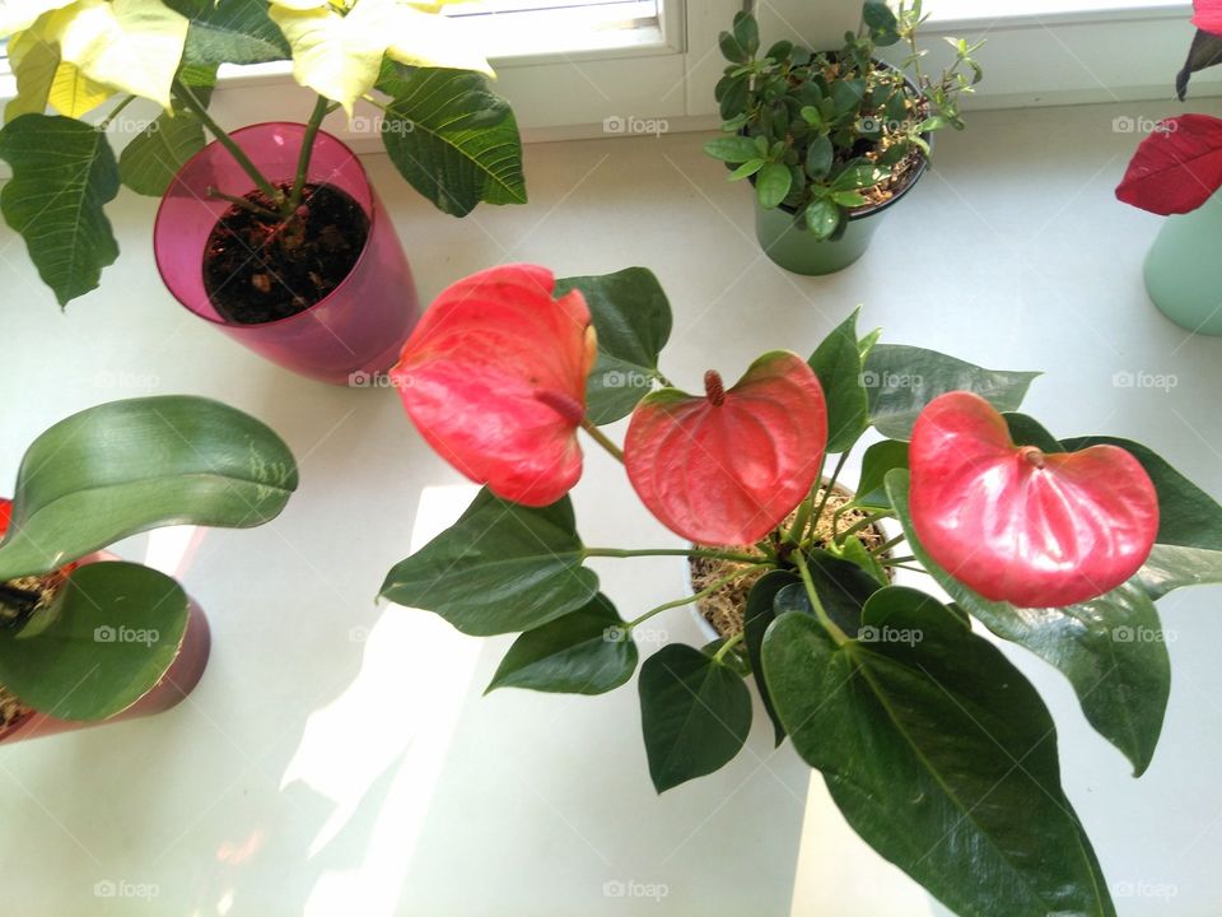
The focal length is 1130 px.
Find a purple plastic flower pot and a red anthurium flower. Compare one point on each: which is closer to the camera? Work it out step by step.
Purple plastic flower pot: at (334, 319), depth ≈ 60.3 cm
Red anthurium flower: at (1026, 507), depth ≈ 39.1 cm
Comparison: 39.1 < 60.3
Closer to the camera: red anthurium flower
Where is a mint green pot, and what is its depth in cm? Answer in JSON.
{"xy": [811, 248], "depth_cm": 66.3}
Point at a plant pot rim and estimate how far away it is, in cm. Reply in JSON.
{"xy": [323, 299], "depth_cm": 58.8}
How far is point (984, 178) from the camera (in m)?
0.710
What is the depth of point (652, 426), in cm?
42.8
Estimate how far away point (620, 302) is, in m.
0.505
